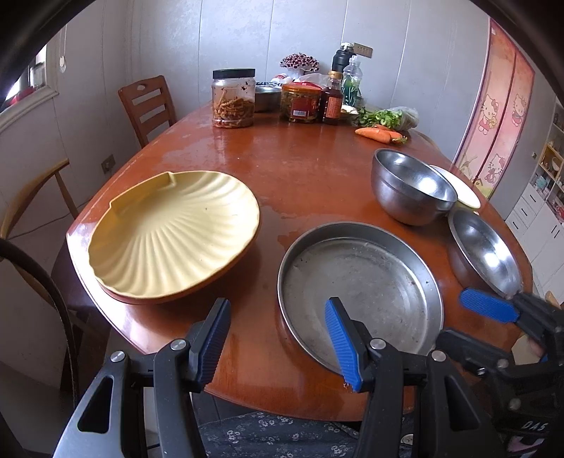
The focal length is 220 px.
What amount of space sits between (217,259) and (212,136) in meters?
0.330

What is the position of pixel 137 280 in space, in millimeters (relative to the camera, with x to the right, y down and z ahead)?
(-107, 26, 137)

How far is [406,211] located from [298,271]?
14.0 cm

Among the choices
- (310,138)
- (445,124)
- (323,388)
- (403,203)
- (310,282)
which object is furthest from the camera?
(445,124)

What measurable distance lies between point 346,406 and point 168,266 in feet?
0.535

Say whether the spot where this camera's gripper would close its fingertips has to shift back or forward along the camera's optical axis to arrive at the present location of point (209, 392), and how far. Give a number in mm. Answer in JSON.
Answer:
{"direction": "back", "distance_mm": 21}

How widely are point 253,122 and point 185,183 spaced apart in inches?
12.69

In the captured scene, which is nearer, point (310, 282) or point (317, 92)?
point (310, 282)

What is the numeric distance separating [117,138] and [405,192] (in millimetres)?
1443

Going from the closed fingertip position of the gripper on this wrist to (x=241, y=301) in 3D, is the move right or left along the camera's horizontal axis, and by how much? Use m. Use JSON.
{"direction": "left", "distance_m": 0.028}

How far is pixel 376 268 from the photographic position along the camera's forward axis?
180mm

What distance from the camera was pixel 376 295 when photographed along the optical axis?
164mm

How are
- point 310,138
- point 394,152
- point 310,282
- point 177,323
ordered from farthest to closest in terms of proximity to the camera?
point 310,138 → point 394,152 → point 310,282 → point 177,323

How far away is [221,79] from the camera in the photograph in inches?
13.11

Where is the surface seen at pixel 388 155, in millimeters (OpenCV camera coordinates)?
(144, -120, 243)

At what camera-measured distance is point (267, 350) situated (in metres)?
0.134

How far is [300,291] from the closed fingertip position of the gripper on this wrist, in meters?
0.032

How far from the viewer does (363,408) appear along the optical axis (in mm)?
106

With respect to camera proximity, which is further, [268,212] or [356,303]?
[268,212]

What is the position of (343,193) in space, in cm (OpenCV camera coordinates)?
(8.4, -6.9, 26.9)

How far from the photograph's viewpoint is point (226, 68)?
894 millimetres

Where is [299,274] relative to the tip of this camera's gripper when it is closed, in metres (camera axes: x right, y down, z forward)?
(0.016, -0.013, 0.036)

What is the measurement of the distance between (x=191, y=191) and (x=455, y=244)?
11.09 inches

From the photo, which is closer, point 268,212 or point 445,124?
point 268,212

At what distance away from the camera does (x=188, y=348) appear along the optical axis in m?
0.073

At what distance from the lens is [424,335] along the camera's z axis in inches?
5.12

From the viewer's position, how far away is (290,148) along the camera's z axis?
35.5cm
